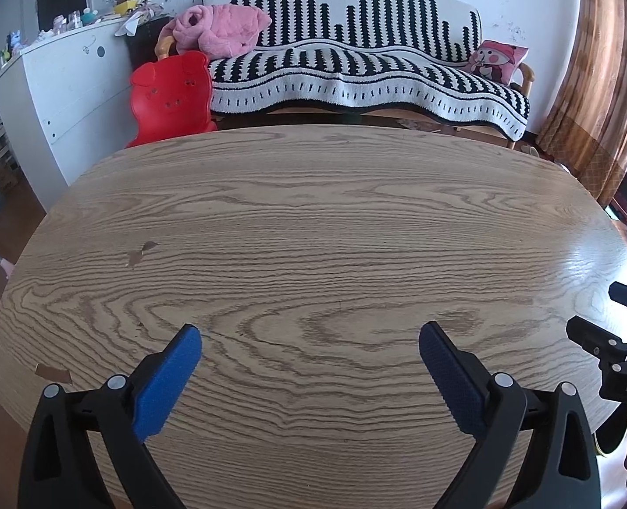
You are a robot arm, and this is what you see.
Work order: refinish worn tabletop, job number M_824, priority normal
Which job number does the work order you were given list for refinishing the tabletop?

The job number for refinishing the tabletop is M_824.

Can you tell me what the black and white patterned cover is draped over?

The sofa

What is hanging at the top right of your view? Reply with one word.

Curtain

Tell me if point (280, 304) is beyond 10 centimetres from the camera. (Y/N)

Y

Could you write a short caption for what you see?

A robot's open gripper faces a bare wood-grain table in a living room.

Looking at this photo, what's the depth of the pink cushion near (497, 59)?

80.4 centimetres

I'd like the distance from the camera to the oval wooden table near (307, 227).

27.9 centimetres

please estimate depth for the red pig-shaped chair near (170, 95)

78.3 centimetres

